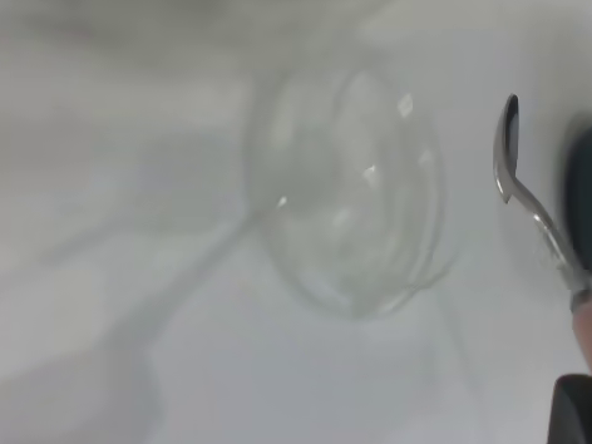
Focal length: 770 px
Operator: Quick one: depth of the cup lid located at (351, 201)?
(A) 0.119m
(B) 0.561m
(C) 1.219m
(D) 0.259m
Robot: D
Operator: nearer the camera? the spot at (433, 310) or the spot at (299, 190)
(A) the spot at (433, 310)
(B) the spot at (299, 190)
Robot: B
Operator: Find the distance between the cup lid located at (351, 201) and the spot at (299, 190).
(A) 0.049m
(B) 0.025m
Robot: B
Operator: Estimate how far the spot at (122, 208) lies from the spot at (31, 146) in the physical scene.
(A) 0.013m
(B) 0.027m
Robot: B
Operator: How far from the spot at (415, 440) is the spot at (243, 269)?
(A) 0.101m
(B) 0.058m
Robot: A
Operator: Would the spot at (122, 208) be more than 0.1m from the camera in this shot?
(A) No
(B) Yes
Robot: B
